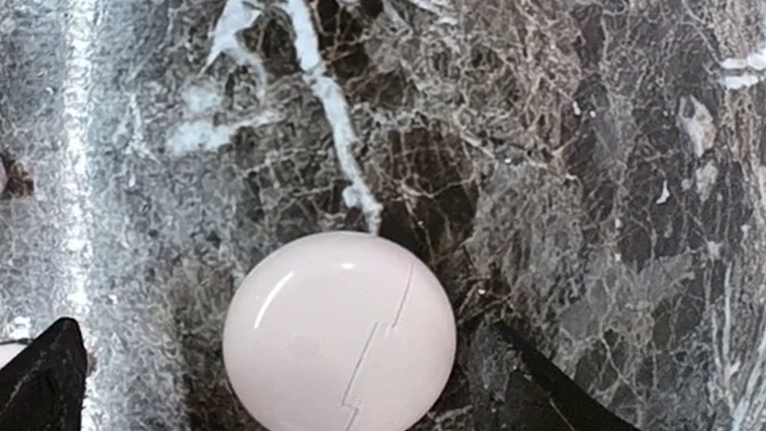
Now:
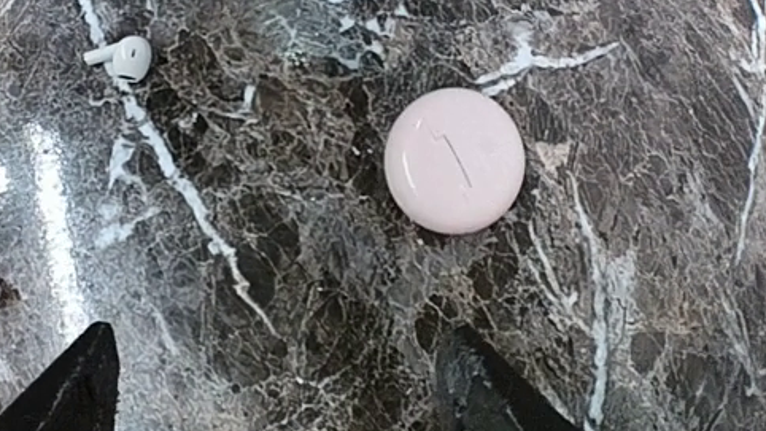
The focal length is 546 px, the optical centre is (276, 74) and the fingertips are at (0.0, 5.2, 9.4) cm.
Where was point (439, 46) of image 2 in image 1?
[692, 2]
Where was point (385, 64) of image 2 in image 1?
[631, 0]
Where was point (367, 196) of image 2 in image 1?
[576, 177]
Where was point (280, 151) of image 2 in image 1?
[479, 78]
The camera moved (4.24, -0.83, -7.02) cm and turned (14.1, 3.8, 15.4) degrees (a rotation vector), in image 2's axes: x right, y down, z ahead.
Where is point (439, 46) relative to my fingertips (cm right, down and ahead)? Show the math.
Same point in image 1: (692, 2)
Lens distortion: too large to triangulate
Depth ≈ 20.8 cm
Right of the camera ≈ 6.4 cm
Down from the camera ≈ -1.1 cm
From the fingertips = (right, down, depth) − fingertips = (6.4, -1.1, 20.8) − (0.0, 5.2, 9.4) = (6.4, -6.3, 11.4) cm
Between the fingers? no
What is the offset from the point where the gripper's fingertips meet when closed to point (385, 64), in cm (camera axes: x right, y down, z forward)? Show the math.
Same point in image 1: (631, 0)
Lens distortion: too large to triangulate
Depth ≈ 20.8 cm
Right of the camera = (x − centre x) × depth ÷ focal length = (385 − 276) × 20.8 ÷ 546 = 4.2 cm
Down from the camera = (y − centre y) × depth ÷ focal length = (64 − 74) × 20.8 ÷ 546 = -0.4 cm
From the fingertips = (right, down, depth) − fingertips = (4.2, -0.4, 20.8) − (0.0, 5.2, 9.4) = (4.2, -5.6, 11.4) cm
Between the fingers? no
